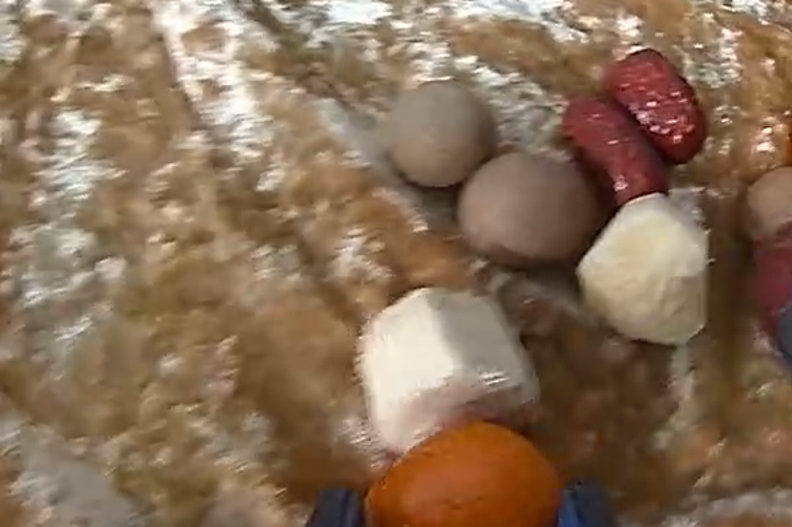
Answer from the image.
Operator: What distance separates the red date at column 642, row 82 from the camera?
Robot: 0.175m.
Operator: is the small round brown fruit at column 532, row 209 thinner than 0.01m across
(Y/N)
Robot: N.
Operator: From this vantage point, how far off is the small round brown fruit at column 532, row 209?
Robot: 0.159m.
